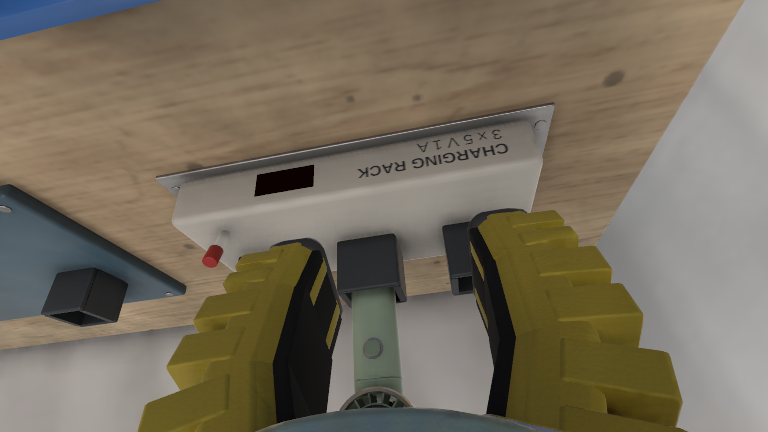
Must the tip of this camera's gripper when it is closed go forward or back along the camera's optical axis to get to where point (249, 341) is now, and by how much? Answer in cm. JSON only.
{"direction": "back", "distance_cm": 3.4}

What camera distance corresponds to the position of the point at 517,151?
9.06 inches

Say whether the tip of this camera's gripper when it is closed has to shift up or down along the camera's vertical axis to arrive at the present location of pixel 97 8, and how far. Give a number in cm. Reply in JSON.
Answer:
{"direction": "up", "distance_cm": 9.3}

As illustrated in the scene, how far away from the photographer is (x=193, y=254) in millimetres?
374

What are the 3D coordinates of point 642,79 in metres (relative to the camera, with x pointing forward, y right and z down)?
(0.228, 0.152, -0.080)

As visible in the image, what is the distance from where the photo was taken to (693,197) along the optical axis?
1.683ft

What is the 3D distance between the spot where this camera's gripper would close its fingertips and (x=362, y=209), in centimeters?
14.1

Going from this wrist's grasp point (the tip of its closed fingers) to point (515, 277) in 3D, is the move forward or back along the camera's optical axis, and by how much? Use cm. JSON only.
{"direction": "back", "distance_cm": 3.1}

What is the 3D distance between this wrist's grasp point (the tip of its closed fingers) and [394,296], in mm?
164

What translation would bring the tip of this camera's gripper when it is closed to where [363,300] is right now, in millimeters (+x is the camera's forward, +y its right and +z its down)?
(151, -19, 37)

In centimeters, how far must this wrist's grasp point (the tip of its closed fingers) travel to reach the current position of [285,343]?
4.2

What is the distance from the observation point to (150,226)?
0.327 m

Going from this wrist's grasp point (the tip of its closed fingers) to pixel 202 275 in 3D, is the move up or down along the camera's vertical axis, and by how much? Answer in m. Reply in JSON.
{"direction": "down", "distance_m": 0.042}

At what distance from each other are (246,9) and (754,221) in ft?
2.016

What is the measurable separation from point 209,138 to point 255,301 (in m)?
0.184

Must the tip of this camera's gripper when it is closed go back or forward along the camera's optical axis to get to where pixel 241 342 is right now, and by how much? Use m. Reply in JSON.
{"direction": "back", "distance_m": 0.033}

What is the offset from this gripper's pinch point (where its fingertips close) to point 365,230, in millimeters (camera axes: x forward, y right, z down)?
(161, -18, -11)

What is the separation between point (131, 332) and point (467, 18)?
613 mm

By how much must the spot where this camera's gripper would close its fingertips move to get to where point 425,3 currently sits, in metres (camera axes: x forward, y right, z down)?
(0.065, 0.014, -0.120)

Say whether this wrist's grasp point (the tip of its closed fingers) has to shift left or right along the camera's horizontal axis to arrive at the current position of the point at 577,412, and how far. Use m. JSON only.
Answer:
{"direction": "right", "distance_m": 0.023}
